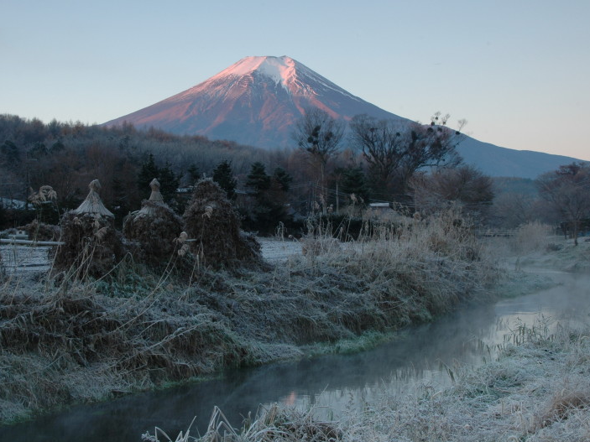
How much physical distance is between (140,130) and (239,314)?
2278 inches

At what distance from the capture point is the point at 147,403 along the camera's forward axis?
24.2ft

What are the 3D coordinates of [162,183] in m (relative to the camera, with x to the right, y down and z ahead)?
(-6.45, -1.84, 29.27)

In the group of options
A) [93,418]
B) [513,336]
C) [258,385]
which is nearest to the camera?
[93,418]

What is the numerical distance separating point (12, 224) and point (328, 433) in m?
24.9

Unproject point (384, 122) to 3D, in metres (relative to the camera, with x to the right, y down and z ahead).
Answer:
(8.81, -9.65, 59.67)

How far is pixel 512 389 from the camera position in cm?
683

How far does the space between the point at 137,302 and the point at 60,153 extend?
34261mm

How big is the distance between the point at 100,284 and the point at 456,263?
33.8 feet

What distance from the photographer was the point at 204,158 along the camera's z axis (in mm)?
47839

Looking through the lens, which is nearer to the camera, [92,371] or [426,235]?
[92,371]

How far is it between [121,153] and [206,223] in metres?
33.0

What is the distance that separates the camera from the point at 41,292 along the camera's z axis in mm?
8292

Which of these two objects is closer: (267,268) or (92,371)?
(92,371)

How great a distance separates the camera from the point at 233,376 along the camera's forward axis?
8653mm

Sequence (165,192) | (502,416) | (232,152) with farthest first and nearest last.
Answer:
(232,152) > (165,192) > (502,416)

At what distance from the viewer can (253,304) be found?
34.1 feet

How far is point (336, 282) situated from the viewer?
1250cm

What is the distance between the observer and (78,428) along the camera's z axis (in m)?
6.53

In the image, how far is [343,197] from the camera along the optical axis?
42.4m

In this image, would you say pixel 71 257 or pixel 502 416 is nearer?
pixel 502 416

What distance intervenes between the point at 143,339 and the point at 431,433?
4562mm

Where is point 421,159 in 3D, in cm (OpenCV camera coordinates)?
(1173, -568, 5636)
